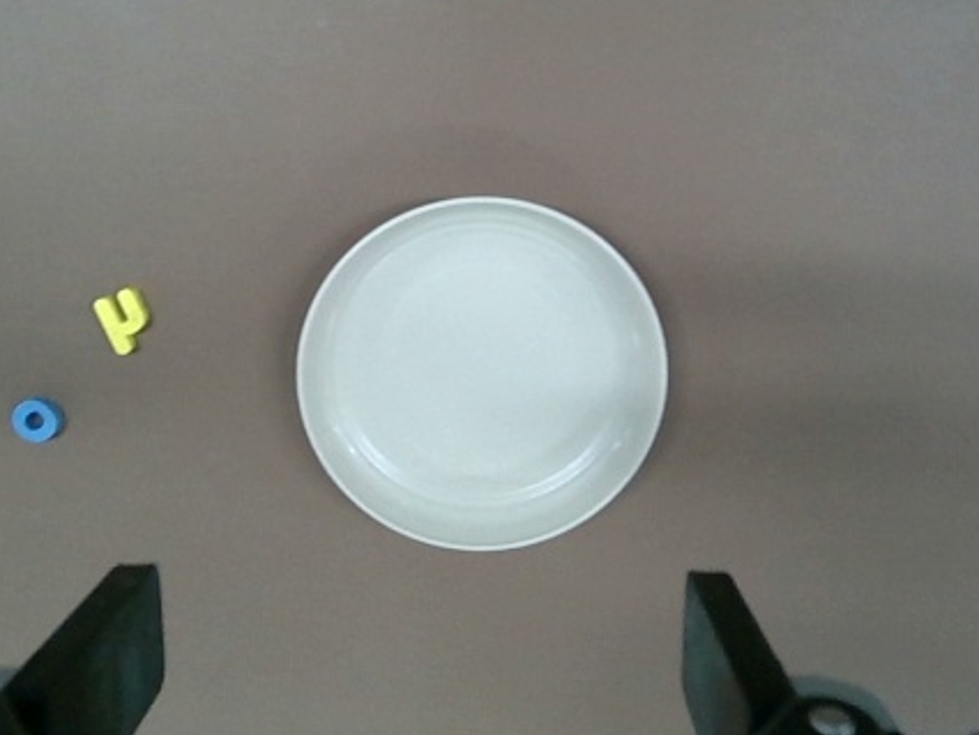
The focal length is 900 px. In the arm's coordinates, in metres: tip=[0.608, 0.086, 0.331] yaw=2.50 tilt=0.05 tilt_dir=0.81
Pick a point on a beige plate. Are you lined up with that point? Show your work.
Beige plate: pixel (484, 374)
Going straight down, the gripper lands at: (467, 277)
Error right in the picture: about 0.009 m
Error up in the picture: about -0.056 m
Picture right, in the arm's axes = (cos(yaw), sin(yaw)) = (cos(2.50), sin(2.50)) = (-0.801, 0.598)
Picture up, in the arm's axes = (-sin(yaw), cos(yaw)) = (-0.598, -0.801)
Move = error right * picture right + error up * picture up = 0.009 * (-0.801, 0.598) + (-0.056) * (-0.598, -0.801) = (0.026, 0.050) m
Target = tip + move = (0.608, 0.086) + (0.026, 0.050) = (0.634, 0.136) m
Length of the move = sqrt(0.026^2 + 0.050^2) = 0.056 m
Lined up (within 0.02 m)? 0.056 >= 0.02, so no
